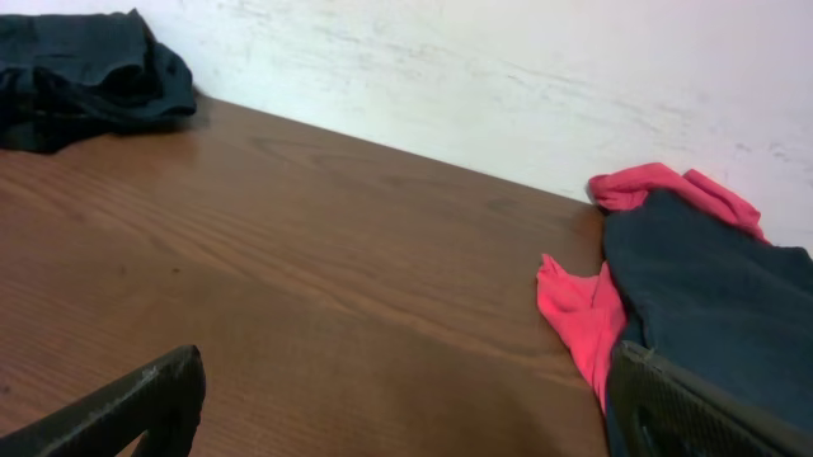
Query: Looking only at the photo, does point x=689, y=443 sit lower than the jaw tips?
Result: yes
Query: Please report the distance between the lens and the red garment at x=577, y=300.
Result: roughly 382 mm
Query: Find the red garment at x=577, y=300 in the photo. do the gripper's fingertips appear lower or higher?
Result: lower
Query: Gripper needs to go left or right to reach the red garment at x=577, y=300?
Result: right
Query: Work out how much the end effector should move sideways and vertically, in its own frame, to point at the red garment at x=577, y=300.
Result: right: 161 mm / down: 150 mm
